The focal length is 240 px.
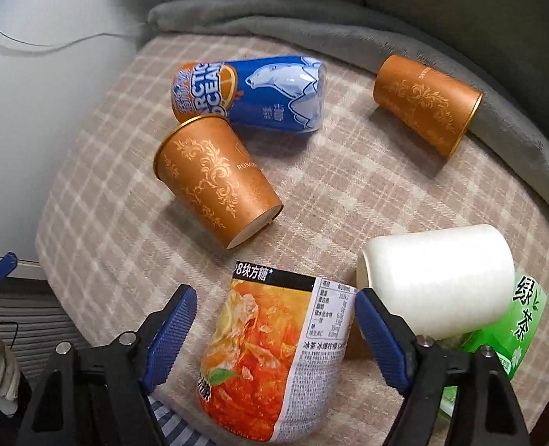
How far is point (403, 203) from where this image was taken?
0.561 ft

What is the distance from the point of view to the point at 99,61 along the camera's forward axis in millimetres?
270

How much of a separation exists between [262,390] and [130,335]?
6.1 cm

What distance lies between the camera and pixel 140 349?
0.063 m

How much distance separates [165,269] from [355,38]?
0.270 m

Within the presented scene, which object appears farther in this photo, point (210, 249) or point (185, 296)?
point (210, 249)

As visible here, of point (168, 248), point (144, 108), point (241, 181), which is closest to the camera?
point (241, 181)

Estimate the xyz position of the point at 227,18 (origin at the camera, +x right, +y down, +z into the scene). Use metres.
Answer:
(-0.058, -0.258, 0.224)

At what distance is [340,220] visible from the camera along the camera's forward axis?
178 millimetres

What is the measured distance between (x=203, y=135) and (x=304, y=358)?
139mm

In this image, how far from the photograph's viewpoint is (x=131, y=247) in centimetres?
20.5

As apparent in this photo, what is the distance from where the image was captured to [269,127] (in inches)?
6.84

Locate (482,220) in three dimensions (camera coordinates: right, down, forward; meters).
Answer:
(0.178, -0.003, 0.153)

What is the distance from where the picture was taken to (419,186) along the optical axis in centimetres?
17.0

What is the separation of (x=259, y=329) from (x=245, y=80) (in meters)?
0.156

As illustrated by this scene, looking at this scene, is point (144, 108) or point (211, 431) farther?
point (144, 108)

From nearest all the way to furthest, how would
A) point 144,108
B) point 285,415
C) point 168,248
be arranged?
point 285,415
point 168,248
point 144,108

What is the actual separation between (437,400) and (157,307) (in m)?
0.209

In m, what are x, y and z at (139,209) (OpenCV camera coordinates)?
(-0.131, -0.014, 0.212)

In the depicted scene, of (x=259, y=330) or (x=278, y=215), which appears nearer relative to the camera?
(x=259, y=330)

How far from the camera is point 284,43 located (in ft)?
0.725

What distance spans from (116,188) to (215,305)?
167mm

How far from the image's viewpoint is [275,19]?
20.1cm
